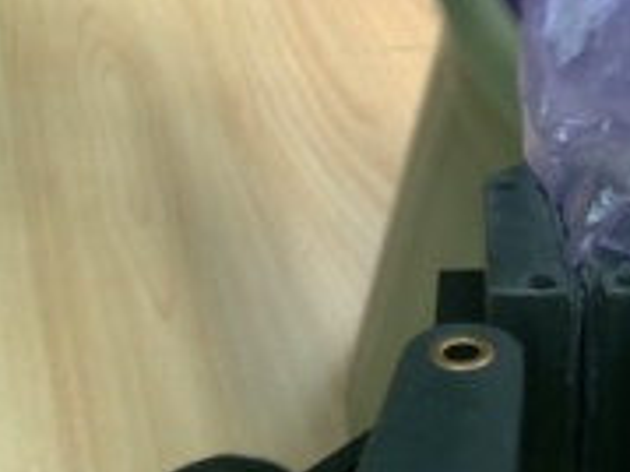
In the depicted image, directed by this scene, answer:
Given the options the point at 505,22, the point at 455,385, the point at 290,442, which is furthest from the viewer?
the point at 290,442

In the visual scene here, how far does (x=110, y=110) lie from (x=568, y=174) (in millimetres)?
319

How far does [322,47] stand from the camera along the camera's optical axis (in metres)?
0.46

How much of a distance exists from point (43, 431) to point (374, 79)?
258 mm

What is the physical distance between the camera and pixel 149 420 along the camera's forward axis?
0.954 ft

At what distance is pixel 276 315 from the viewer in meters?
0.33

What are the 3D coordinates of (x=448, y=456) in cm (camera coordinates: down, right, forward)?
(1.6, 1.0, 5.8)

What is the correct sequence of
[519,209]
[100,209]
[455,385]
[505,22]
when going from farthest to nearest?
[100,209] → [505,22] → [519,209] → [455,385]

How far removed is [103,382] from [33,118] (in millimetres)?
140

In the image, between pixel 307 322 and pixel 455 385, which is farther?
pixel 307 322

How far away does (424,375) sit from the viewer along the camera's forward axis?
67 mm

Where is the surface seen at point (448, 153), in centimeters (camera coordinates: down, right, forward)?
(-2.0, 3.3, 18.7)

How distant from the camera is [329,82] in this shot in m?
0.44

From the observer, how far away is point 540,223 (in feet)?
0.30

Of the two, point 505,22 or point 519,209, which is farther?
point 505,22

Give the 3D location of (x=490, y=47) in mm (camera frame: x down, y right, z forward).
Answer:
(-35, 33, 137)

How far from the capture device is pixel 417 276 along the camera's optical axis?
0.722 ft

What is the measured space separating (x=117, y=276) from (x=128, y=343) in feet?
0.10

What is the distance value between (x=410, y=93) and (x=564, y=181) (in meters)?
0.35

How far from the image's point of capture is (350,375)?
0.30m

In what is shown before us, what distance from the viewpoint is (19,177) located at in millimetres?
352

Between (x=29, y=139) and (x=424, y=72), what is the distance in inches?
8.64

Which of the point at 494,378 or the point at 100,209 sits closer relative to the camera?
the point at 494,378
